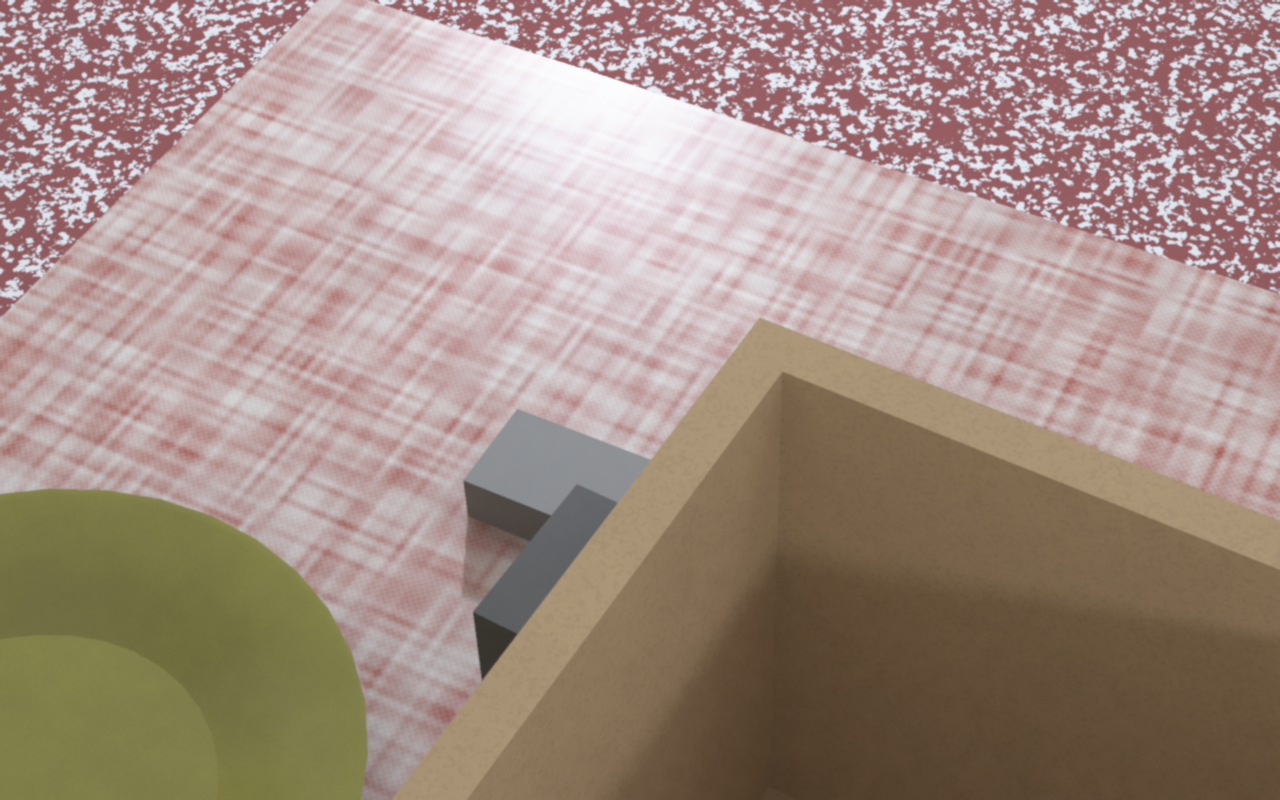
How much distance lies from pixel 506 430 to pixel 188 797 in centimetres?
14.9

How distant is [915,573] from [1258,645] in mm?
82

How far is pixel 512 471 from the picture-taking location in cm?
68.6

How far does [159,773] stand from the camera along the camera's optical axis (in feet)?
2.068

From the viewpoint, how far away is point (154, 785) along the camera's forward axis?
62.8 cm

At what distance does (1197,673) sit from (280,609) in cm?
27.5

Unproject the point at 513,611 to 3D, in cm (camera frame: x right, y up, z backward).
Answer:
(-3.4, -5.7, -60.5)

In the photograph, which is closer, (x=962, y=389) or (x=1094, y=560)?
(x=1094, y=560)

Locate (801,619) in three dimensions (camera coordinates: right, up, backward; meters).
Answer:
(0.040, -0.055, -0.562)

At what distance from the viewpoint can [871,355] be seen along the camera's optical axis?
0.738 meters

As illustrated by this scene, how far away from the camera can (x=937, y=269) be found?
0.765 meters

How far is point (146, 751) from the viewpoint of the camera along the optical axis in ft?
2.085

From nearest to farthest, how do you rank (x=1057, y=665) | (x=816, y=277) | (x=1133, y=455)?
(x=1057, y=665)
(x=1133, y=455)
(x=816, y=277)

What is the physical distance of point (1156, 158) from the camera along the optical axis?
2014 millimetres

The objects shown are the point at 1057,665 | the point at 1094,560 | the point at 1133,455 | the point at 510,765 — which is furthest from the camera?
the point at 1133,455

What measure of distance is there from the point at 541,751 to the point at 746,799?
0.542 ft

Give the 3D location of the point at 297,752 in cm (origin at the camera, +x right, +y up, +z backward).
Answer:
(-9.5, -9.7, -62.3)

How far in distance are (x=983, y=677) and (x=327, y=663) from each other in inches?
7.77

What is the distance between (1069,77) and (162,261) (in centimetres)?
145.3

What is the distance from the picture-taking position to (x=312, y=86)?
83.9 cm

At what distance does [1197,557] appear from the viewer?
470mm

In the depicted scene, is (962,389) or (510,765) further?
(962,389)

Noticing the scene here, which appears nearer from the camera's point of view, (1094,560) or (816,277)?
(1094,560)
